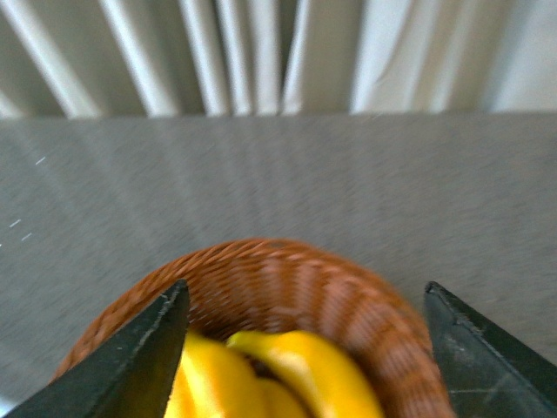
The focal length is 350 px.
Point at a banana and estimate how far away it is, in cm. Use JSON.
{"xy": [329, 382], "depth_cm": 21.5}
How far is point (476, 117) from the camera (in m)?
0.492
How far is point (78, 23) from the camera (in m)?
0.479
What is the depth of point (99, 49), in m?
0.507
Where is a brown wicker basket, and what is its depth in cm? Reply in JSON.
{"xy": [265, 285], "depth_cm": 27.4}
